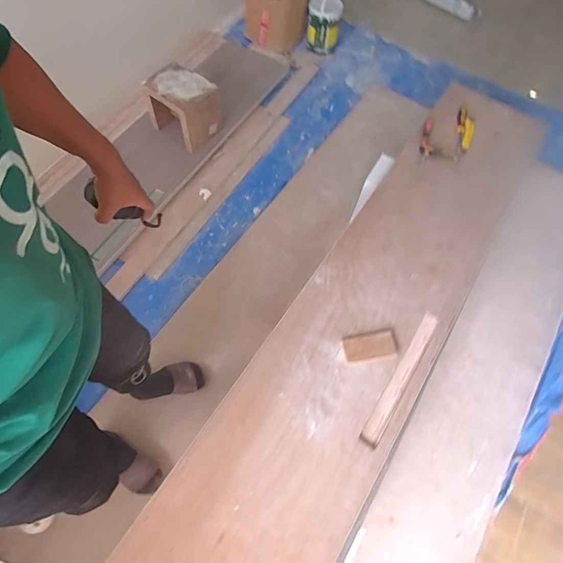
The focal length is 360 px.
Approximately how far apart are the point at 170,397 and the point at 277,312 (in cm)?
45.4

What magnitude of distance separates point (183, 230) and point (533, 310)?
1410mm

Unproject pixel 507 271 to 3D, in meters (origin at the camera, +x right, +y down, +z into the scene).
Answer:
(0.866, -0.038, 1.380)

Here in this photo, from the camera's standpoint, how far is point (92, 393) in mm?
1185

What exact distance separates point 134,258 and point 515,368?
1.492m

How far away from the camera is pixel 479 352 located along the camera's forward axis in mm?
1302

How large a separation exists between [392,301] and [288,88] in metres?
1.433

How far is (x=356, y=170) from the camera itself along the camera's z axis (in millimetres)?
1587

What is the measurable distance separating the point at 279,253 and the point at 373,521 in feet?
3.127

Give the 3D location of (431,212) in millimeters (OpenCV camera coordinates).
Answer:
(493, -227, 1177)

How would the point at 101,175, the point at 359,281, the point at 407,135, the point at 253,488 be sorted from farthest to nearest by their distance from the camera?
the point at 407,135 → the point at 359,281 → the point at 253,488 → the point at 101,175

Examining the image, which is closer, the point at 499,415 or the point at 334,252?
the point at 334,252

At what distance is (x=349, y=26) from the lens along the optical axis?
210.8 cm

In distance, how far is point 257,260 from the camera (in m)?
1.434

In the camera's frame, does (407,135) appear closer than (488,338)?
No

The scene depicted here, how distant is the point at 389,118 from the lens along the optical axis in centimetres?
175.0

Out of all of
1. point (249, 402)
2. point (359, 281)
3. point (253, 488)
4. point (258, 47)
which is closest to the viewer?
point (253, 488)

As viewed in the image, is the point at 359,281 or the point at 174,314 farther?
the point at 174,314

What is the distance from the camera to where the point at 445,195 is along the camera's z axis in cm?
120.2

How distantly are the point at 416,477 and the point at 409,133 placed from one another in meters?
1.419

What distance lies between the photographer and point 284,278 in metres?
1.377

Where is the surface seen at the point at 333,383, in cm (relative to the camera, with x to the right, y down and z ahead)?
(13.4, 26.5, 93.1)

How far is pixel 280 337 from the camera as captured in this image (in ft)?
3.230
